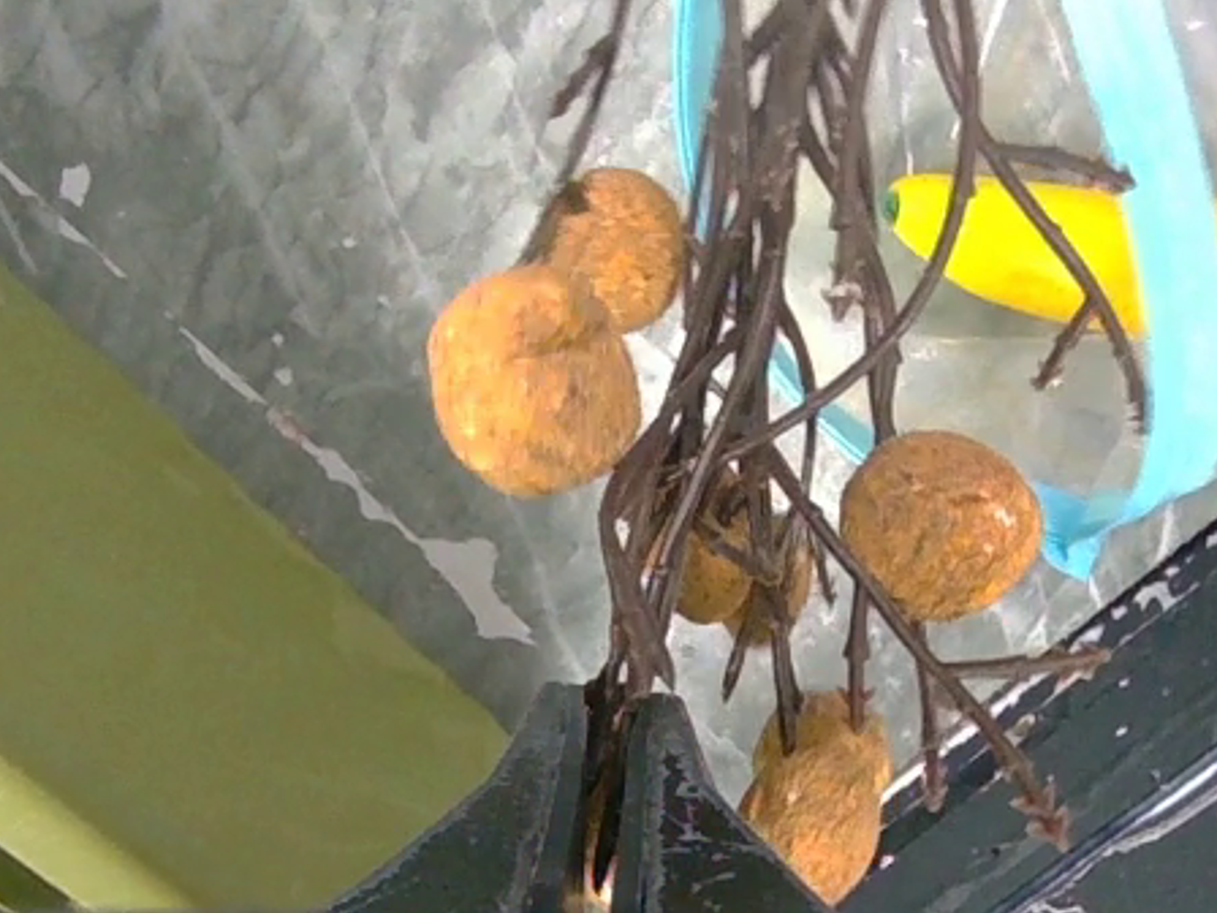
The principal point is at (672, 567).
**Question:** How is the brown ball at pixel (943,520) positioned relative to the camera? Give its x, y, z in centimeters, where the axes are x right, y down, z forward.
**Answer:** [3.0, -0.5, 13.2]

